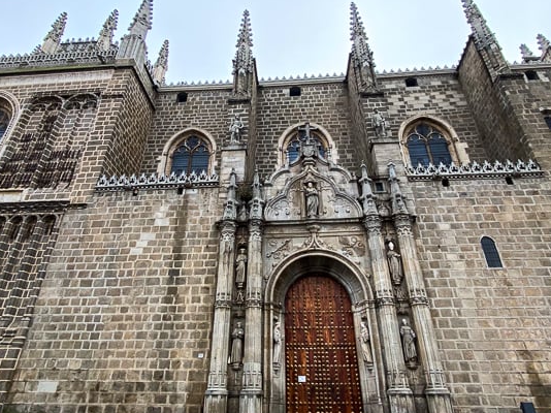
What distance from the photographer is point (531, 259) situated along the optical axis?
11.2 m

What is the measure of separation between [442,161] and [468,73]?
4.73 m

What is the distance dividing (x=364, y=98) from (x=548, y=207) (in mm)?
7480

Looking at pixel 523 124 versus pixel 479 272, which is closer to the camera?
pixel 479 272

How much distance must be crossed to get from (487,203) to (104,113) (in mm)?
15001

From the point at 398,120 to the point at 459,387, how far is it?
1177 cm

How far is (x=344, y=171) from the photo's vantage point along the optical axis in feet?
41.5

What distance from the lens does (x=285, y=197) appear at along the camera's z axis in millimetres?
12388

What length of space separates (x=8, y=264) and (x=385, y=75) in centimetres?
1823

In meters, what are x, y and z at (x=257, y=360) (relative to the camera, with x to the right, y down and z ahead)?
(-0.50, 4.03, 10.04)

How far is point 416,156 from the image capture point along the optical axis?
1698 cm

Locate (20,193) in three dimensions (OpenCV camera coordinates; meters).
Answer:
(-9.47, -0.53, 13.36)

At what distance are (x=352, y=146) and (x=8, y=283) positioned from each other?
14226 mm

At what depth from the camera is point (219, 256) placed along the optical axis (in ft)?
37.1

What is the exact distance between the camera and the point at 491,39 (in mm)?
15869

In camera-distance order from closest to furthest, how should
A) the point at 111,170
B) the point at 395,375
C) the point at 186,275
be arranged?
the point at 395,375 < the point at 186,275 < the point at 111,170

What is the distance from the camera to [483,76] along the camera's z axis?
1594 centimetres

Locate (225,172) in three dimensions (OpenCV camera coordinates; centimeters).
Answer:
(-179, -124, 1285)

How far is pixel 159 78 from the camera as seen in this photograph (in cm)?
2445

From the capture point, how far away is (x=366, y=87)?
15503 millimetres

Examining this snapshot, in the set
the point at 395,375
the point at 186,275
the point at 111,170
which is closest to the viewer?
the point at 395,375

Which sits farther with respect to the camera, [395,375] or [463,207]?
[463,207]

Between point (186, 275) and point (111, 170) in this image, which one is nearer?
point (186, 275)
